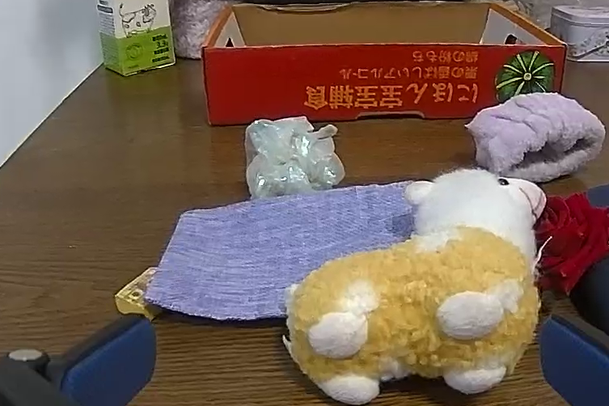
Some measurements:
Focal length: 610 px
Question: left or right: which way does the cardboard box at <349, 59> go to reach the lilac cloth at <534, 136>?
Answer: right

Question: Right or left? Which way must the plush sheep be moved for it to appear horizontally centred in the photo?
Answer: left

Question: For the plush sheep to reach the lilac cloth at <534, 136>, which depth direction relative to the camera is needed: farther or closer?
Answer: farther

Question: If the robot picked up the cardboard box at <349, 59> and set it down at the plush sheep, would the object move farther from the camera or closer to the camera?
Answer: closer

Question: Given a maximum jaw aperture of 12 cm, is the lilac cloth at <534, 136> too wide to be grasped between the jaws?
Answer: Nope.

